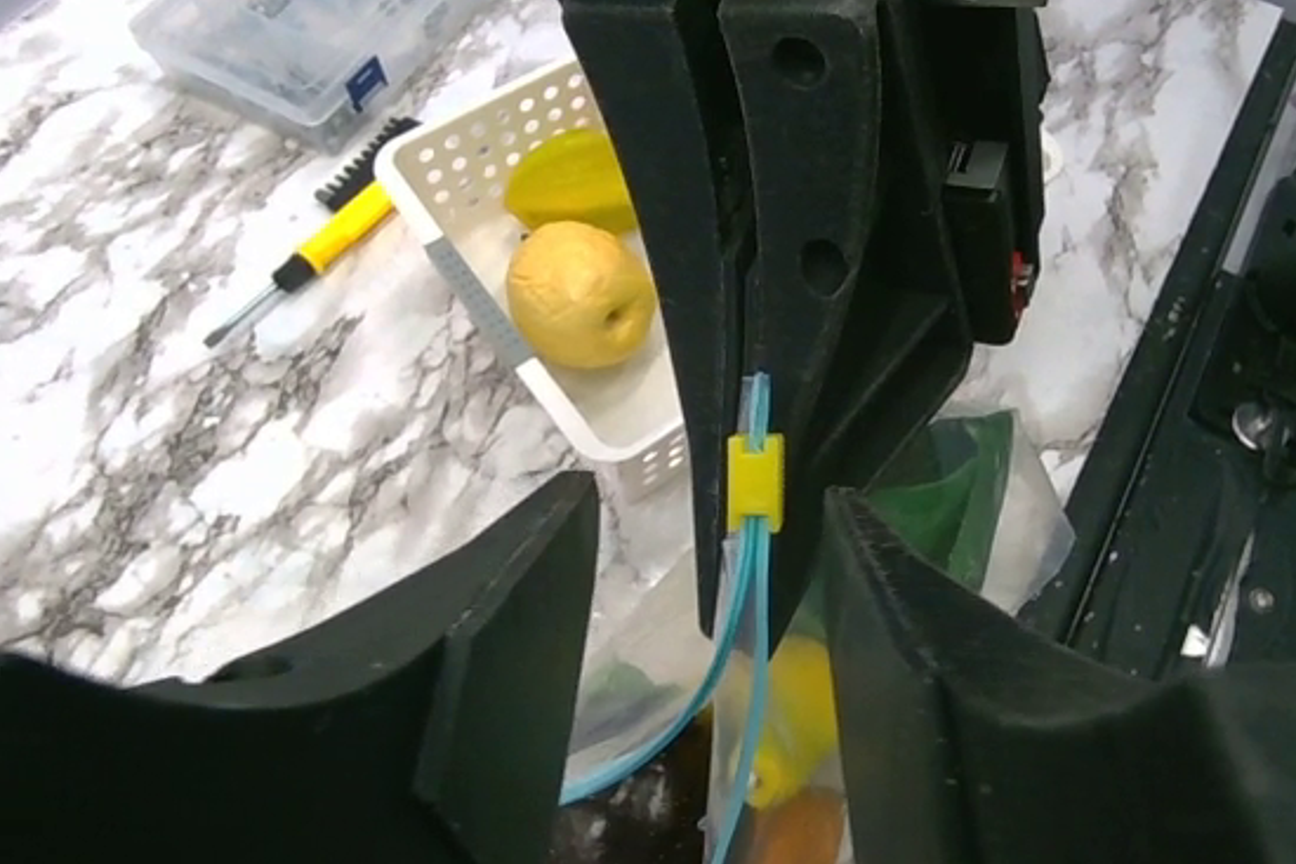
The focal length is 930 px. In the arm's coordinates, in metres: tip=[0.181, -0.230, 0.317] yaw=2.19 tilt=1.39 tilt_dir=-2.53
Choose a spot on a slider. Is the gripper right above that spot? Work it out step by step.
Slider: at (759, 481)
Going straight down, the gripper lands at: (700, 561)
Gap right in the image ≈ 0.009 m
Gap up in the image ≈ 0.008 m
Image right, in the arm's axes = (cos(yaw), sin(yaw)) = (cos(2.19), sin(2.19)) = (-0.580, 0.814)
Image up, in the arm's axes = (-sin(yaw), cos(yaw)) = (-0.814, -0.580)
Move = gap right × image right + gap up × image up = 0.009 × (-0.580, 0.814) + 0.008 × (-0.814, -0.580) = (-0.012, 0.003) m
New position = tip + move = (0.181, -0.230) + (-0.012, 0.003) = (0.169, -0.227) m
Length of the move = √((-0.012)² + 0.003²) = 0.012 m
Lined up (within 0.02 m)? 0.012 < 0.02, so yes
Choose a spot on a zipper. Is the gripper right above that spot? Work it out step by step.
Zipper: at (741, 620)
Going straight down, the gripper lands at: (700, 561)
Gap right in the image ≈ 0.007 m
Gap up in the image ≈ -0.010 m
Image right, in the arm's axes = (cos(yaw), sin(yaw)) = (cos(2.19), sin(2.19)) = (-0.580, 0.814)
Image up, in the arm's axes = (-sin(yaw), cos(yaw)) = (-0.814, -0.580)
Move = gap right × image right + gap up × image up = 0.007 × (-0.580, 0.814) + (-0.010) × (-0.814, -0.580) = (0.004, 0.011) m
New position = tip + move = (0.181, -0.230) + (0.004, 0.011) = (0.185, -0.219) m
Length of the move = √(0.004² + 0.011²) = 0.012 m
Lined up (within 0.02 m)? 0.012 < 0.02, so yes
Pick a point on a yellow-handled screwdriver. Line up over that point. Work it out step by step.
Yellow-handled screwdriver: at (312, 255)
Going straight down, the gripper lands at: (700, 561)
Gap right in the image ≈ -0.215 m
Gap up in the image ≈ 0.254 m
Image right, in the arm's axes = (cos(yaw), sin(yaw)) = (cos(2.19), sin(2.19)) = (-0.580, 0.814)
Image up, in the arm's axes = (-sin(yaw), cos(yaw)) = (-0.814, -0.580)
Move = gap right × image right + gap up × image up = -0.215 × (-0.580, 0.814) + 0.254 × (-0.814, -0.580) = (-0.082, -0.322) m
New position = tip + move = (0.181, -0.230) + (-0.082, -0.322) = (0.099, -0.552) m
Length of the move = √((-0.082)² + (-0.322)²) = 0.332 m
Already lined up (within 0.02 m)? 0.332 ≥ 0.02, so no
